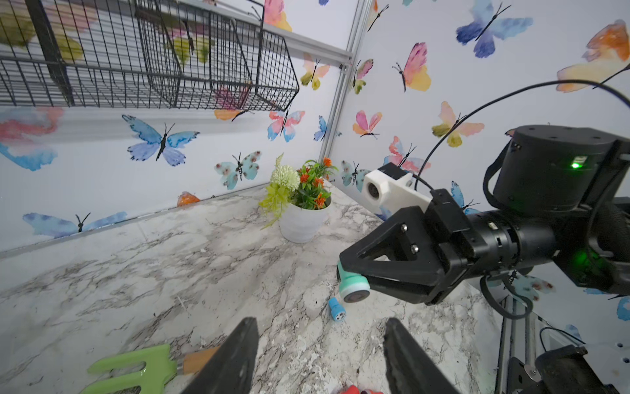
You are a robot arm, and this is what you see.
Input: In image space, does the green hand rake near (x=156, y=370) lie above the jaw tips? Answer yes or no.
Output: No.
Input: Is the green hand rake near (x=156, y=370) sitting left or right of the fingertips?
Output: Left.
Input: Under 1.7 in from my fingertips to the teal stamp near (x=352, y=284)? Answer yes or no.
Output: No.
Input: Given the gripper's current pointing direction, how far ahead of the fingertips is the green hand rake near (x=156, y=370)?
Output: Approx. 10.8 cm.
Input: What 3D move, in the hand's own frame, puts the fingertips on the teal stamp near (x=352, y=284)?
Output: Right 2.6 cm, down 3.7 cm, forward 5.7 cm.
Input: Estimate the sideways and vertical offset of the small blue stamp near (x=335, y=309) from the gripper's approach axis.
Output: Right 3.5 cm, down 28.1 cm.
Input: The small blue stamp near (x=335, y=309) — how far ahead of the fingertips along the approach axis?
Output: Approx. 23.1 cm.
